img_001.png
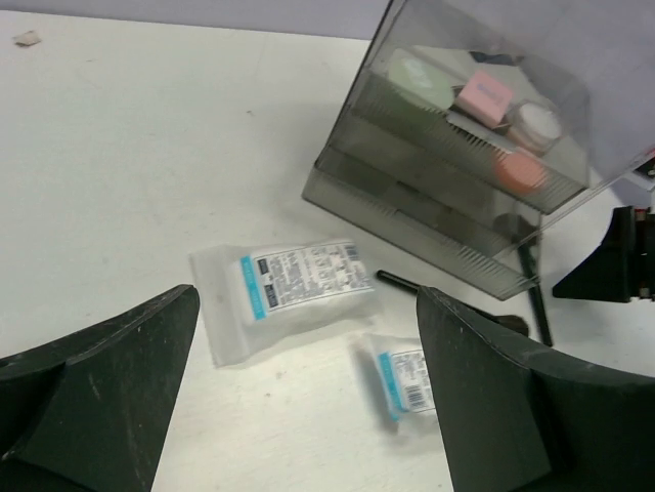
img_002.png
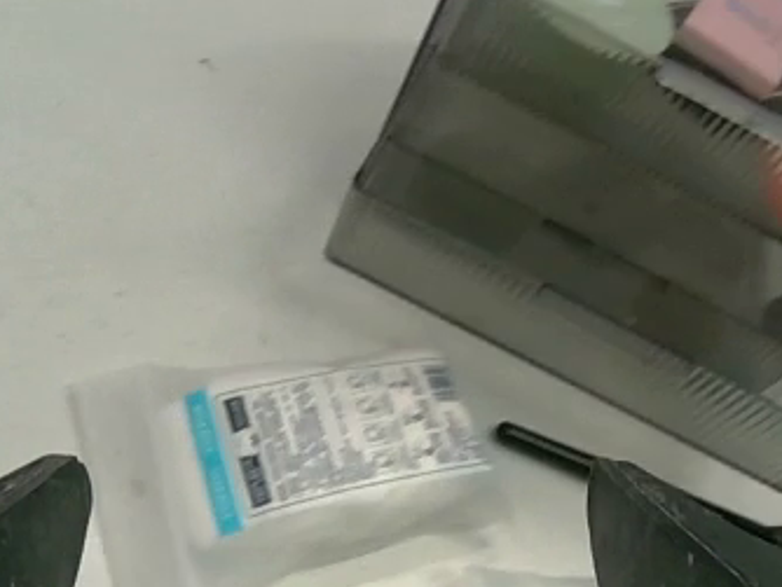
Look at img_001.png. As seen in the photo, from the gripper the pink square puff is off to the right.
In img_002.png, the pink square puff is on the right.
